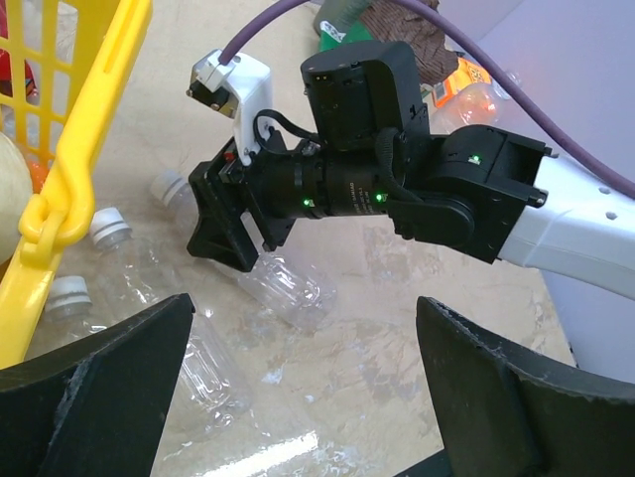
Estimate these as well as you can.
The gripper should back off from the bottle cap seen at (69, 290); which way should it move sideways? right
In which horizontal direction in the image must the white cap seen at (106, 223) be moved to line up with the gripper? right
